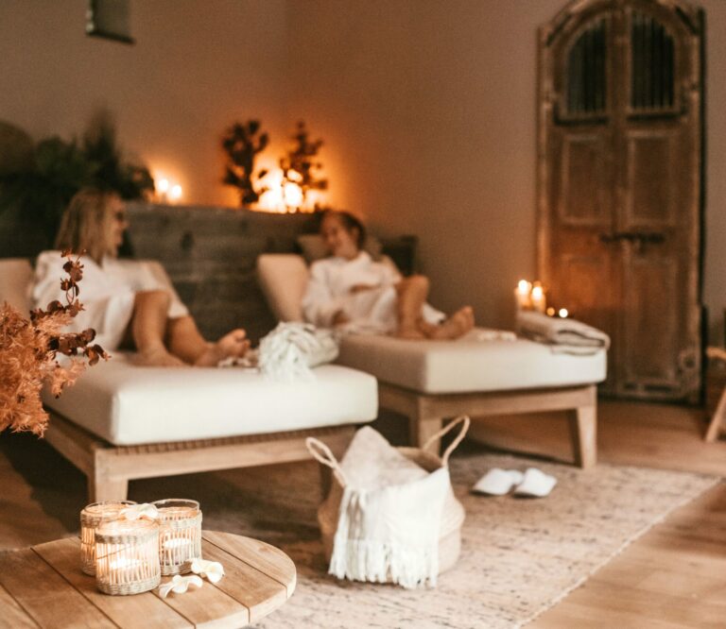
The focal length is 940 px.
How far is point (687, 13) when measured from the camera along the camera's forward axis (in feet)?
16.2

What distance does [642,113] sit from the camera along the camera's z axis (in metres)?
5.13

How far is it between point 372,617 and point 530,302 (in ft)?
11.7

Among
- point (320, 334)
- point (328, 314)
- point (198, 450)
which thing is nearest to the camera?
point (198, 450)

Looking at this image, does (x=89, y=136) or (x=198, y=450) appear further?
(x=89, y=136)

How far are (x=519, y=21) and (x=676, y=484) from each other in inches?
131

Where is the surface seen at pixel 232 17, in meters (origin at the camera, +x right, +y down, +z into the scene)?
(-0.91, -2.06, 6.52)

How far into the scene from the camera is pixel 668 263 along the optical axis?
507cm

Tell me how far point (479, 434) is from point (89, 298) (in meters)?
1.73

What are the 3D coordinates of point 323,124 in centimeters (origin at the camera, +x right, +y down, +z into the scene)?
(-28, -134, 664)

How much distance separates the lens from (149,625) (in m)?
1.30

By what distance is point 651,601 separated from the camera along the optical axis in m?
2.16

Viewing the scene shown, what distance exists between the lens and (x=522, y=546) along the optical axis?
255 cm

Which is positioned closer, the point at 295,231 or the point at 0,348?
the point at 0,348

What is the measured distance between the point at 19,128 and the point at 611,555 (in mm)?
4136

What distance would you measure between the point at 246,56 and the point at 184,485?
417 centimetres

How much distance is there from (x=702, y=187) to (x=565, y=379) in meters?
2.11

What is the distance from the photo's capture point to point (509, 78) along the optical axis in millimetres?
5664

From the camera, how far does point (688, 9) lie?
4.95m

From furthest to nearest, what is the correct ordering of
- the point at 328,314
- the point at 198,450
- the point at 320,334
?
the point at 328,314, the point at 320,334, the point at 198,450

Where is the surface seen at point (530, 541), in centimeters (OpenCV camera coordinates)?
(46, 63, 260)

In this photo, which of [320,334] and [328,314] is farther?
[328,314]

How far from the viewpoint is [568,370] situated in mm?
3400
